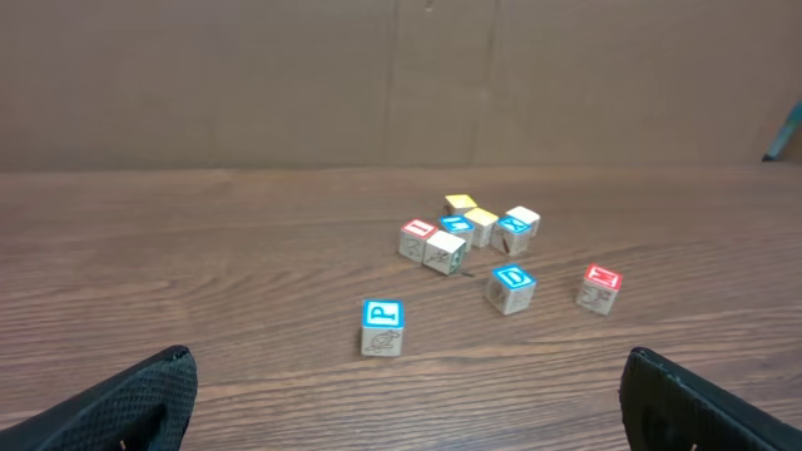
**Question:** Do your fingertips sit left of the cream picture cube seen at (x=382, y=312)? Return a boolean.
**Answer:** False

**Question:** The cream-faced block seen at (x=444, y=252) needs to end up where the cream picture cube seen at (x=382, y=312) is; how far left/right, up/down and forward/back should it go by the camera's axes?
**Answer:** Left: 5.5 centimeters; down: 4.0 centimeters; back: 8.6 centimeters.

